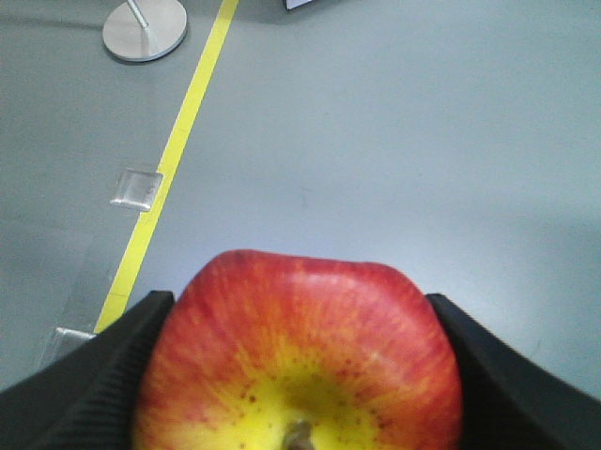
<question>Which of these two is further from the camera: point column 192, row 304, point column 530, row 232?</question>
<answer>point column 530, row 232</answer>
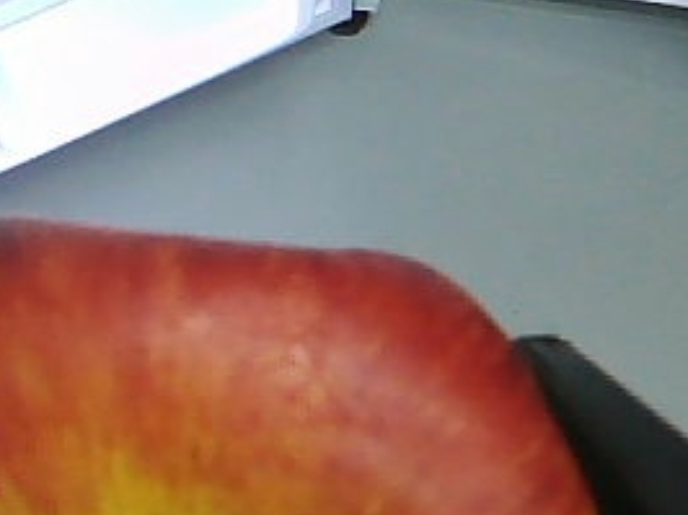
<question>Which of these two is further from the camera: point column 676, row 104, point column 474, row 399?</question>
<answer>point column 676, row 104</answer>
